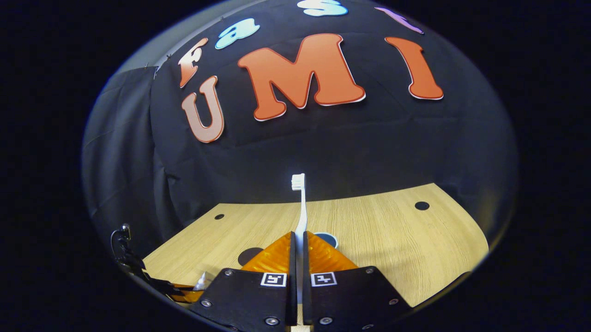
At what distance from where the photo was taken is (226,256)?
0.341 meters

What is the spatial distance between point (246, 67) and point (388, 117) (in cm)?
53.1

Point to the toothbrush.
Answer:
(301, 216)

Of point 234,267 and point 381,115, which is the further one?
point 381,115

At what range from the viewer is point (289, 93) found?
41.8 centimetres

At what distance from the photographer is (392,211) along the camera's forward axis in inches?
16.12

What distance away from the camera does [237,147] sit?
1.894 ft

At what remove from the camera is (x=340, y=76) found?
0.352 metres

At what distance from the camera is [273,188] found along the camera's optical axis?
637 mm

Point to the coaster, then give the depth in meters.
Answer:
[249,255], 0.344 meters

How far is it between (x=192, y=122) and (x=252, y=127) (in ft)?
1.247

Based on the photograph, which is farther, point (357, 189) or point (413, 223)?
point (357, 189)

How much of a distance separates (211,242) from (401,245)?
0.603m

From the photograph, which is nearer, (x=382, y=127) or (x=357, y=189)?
(x=382, y=127)

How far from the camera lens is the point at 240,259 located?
1.064ft

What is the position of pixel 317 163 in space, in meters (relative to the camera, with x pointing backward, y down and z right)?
(-0.524, -0.030, 0.073)

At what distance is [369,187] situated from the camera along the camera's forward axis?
1.705 feet

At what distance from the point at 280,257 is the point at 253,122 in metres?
0.514

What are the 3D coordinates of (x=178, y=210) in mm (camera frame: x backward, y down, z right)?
(-698, 288, -756)
